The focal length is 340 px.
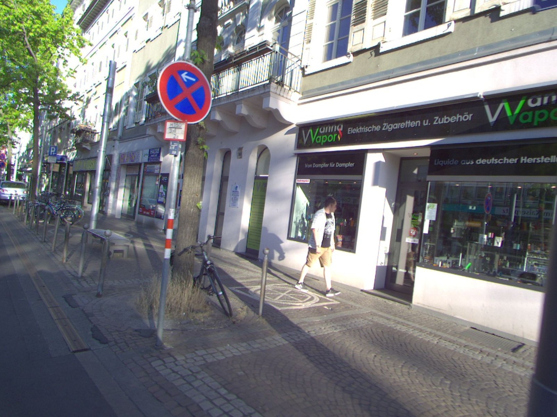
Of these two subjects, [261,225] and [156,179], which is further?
[156,179]

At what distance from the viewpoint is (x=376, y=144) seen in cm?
730

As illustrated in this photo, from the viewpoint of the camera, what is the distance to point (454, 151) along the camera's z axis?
234 inches

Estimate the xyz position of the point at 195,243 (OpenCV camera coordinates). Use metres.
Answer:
(-1.16, 0.47, 4.87)

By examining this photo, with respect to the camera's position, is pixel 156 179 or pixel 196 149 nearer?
pixel 196 149

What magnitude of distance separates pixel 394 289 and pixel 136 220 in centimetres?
1417

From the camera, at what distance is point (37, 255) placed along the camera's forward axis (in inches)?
311

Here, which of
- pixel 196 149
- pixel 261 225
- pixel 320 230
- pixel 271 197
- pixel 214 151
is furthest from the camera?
pixel 214 151

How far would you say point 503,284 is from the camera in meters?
5.20

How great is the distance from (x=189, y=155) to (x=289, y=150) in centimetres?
489

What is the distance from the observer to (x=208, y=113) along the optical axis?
148 inches

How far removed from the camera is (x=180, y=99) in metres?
3.55

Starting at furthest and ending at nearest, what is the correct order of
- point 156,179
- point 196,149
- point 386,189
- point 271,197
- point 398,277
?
point 156,179 → point 271,197 → point 398,277 → point 386,189 → point 196,149

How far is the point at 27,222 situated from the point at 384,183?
13448mm

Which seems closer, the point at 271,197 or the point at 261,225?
the point at 271,197

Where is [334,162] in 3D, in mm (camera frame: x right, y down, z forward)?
(1332, -1037, 8090)

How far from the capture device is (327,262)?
6.74 metres

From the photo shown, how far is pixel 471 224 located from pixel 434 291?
474 cm

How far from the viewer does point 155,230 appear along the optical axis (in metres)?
15.8

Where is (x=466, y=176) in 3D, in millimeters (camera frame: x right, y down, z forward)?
(3245, -533, 5775)

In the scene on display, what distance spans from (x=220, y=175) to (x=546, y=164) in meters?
9.73

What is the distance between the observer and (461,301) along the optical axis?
5.64m

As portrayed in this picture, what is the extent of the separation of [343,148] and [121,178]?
16.6 meters
